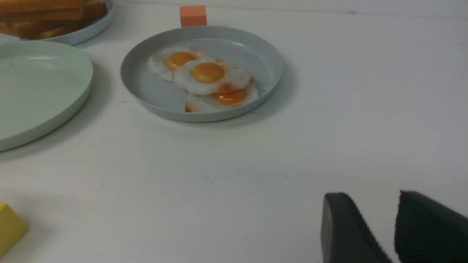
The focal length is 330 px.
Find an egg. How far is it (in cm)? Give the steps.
Location: (208, 73)
Edges: (172, 79), (248, 72)
Size in the image = √((248 − 172)² + (79 − 72)²) = 76 px
True size ≈ 8.8 cm
Distance = focal length × true size ÷ size in the image = 330 × 8.8 ÷ 76 = 38.2 cm
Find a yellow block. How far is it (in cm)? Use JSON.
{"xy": [9, 228], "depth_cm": 23.7}
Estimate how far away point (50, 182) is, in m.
0.288
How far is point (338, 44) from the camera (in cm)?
46.5
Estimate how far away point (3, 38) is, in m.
0.463
